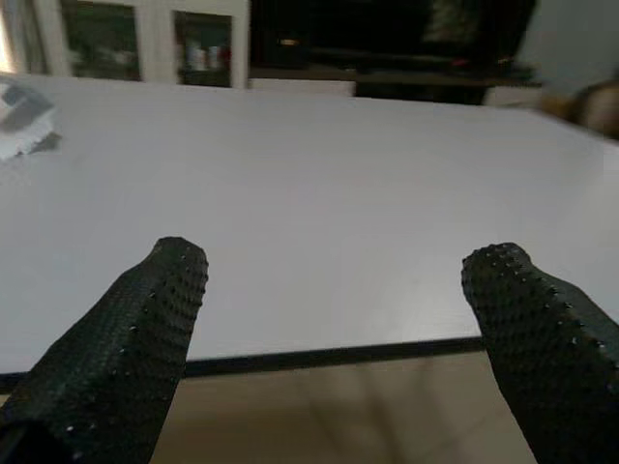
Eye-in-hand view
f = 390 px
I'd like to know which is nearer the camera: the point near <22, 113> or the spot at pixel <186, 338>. spot at pixel <186, 338>
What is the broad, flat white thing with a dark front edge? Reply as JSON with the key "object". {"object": "table"}
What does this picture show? Two dark, bumpy-textured gripper fingers are held open in front of a plain white tabletop, with a dim, blurry room and cabinets in the background.
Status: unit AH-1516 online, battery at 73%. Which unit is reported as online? The unit reported as online is AH-1516.
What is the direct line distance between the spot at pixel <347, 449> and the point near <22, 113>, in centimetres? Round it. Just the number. 81
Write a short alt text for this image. An open robot gripper faces a mostly bare surface in a dimly lit room.
